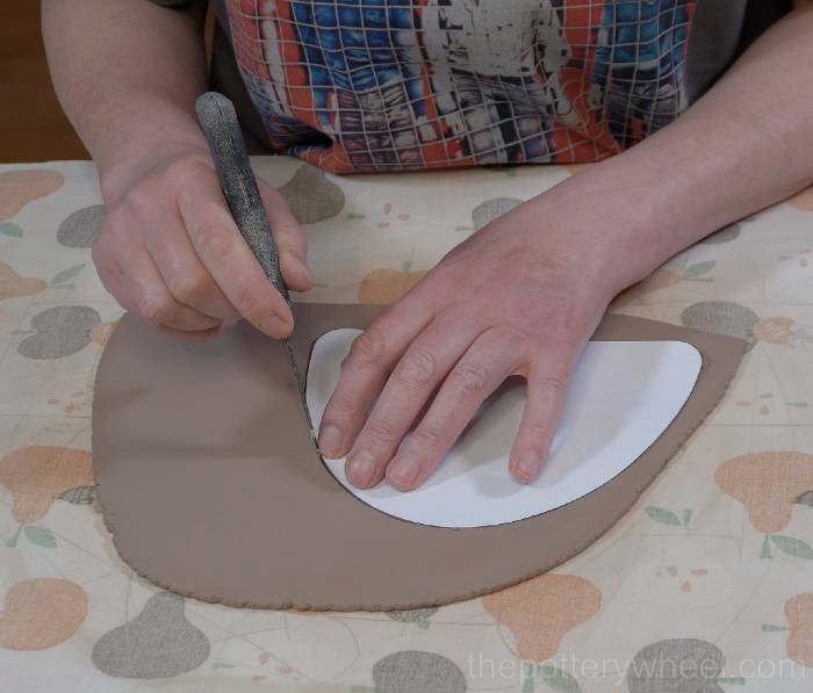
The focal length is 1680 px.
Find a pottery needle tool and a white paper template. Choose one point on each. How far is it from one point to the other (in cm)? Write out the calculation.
Pottery needle tool: pixel (244, 203), depth ≈ 75.9 cm
White paper template: pixel (575, 459), depth ≈ 75.1 cm
Gap in the image plane ≈ 18.8 cm
Depth gap = 75.9 − 75.1 = 0.8 cm
Distance = √(gap in the image plane² + depth gap²) = √(18.8² + 0.8²) = 18.8 cm
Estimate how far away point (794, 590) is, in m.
0.69
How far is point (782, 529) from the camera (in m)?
0.71
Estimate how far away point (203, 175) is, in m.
0.80
